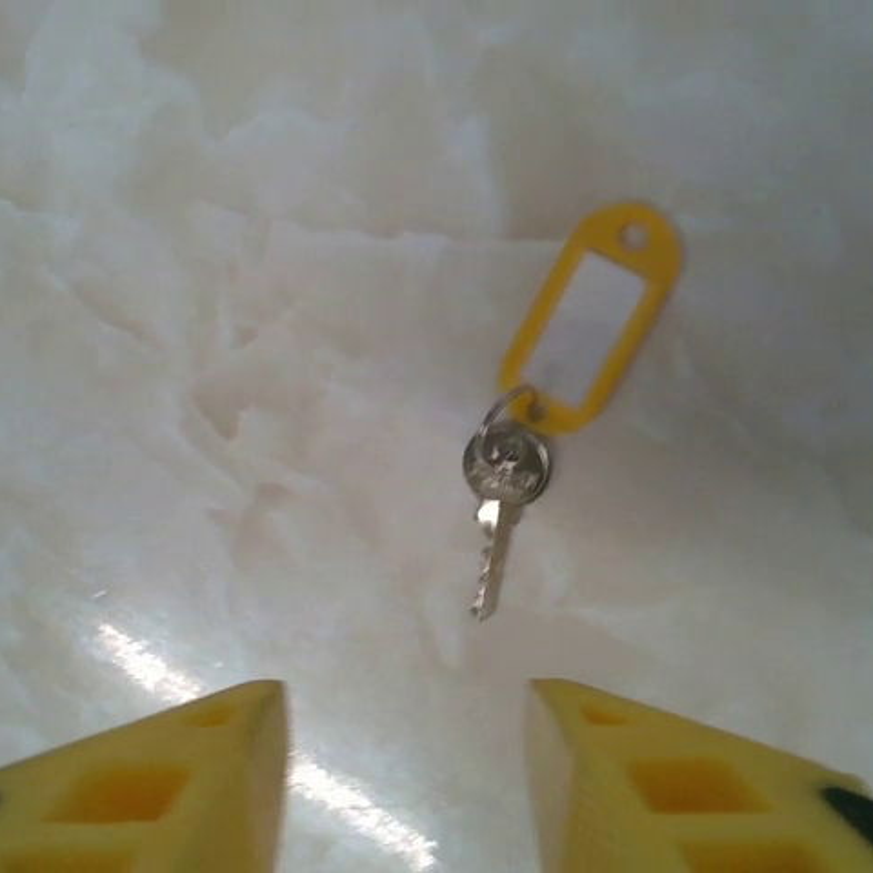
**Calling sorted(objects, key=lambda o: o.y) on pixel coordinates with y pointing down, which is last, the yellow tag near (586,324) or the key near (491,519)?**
The key

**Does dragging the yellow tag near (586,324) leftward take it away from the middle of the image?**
No

